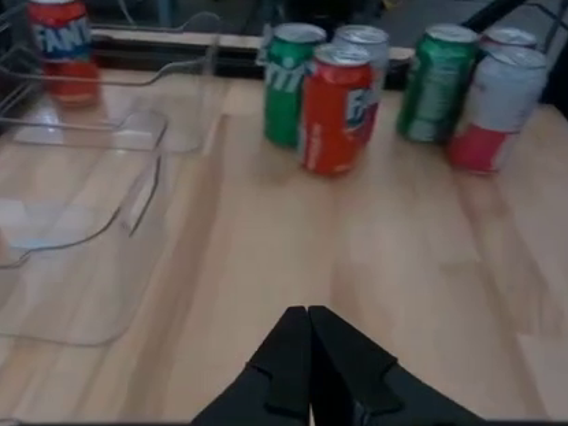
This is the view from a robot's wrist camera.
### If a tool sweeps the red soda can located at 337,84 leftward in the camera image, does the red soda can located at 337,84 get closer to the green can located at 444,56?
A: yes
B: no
B

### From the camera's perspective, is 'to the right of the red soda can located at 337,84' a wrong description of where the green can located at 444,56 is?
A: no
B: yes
A

